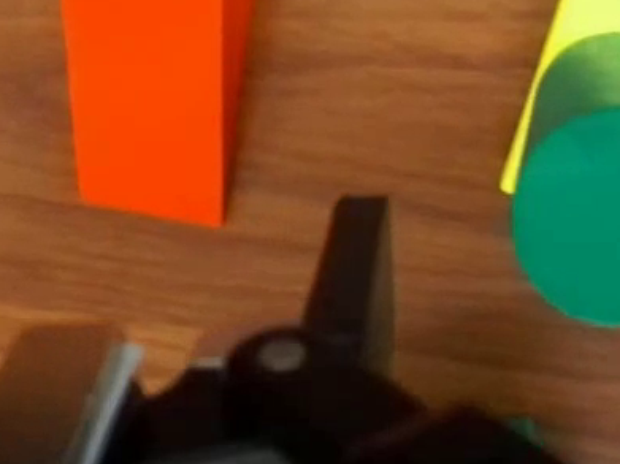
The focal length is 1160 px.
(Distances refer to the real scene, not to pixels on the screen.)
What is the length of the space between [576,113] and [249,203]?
0.351 ft

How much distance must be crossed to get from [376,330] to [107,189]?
0.411 ft

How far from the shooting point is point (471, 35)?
0.22 metres

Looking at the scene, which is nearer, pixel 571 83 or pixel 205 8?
pixel 571 83

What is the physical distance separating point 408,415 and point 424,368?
0.493 feet

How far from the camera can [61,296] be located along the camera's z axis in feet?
0.88

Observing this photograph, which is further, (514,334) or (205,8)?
(514,334)

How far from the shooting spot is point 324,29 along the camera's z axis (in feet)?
0.76

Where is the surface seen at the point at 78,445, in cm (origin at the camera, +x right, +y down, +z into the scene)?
(-1.9, 1.8, 10.5)

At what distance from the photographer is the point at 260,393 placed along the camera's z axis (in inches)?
4.44

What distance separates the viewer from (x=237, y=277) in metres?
0.26

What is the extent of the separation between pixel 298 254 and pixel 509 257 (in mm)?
44

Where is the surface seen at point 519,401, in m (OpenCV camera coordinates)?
(0.044, 0.036, 0.246)

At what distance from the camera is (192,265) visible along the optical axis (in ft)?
0.84

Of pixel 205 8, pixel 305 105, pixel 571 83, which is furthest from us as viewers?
pixel 305 105

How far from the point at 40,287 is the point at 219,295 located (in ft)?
0.13

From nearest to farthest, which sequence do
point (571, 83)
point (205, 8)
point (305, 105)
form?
1. point (571, 83)
2. point (205, 8)
3. point (305, 105)

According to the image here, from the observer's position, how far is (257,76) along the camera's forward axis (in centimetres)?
23.9

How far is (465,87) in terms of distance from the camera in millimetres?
228

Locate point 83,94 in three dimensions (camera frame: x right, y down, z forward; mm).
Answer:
(-43, -27, 236)

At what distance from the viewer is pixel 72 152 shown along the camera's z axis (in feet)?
0.84

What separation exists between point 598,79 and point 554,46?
0.04 m
